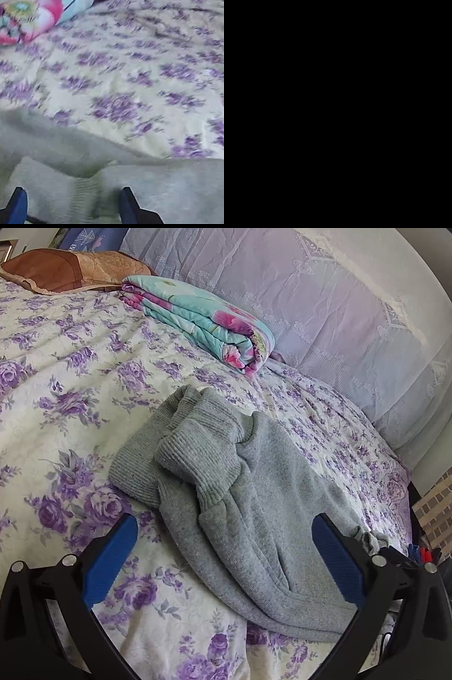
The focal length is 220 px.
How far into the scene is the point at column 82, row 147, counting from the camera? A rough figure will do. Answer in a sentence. The distance between the lens and the point at column 82, row 147 is 18 cm.
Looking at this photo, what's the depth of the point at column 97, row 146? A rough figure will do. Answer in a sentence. The camera is separated from the point at column 97, row 146 by 18 cm.
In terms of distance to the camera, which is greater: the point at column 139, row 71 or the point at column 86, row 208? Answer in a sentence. Of the point at column 139, row 71 and the point at column 86, row 208, the one sitting further away is the point at column 139, row 71.
